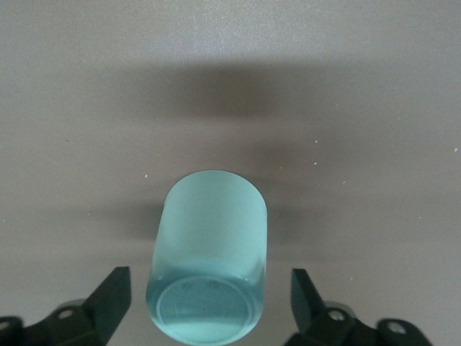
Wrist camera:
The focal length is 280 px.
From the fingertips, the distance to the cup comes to 4.1 cm.
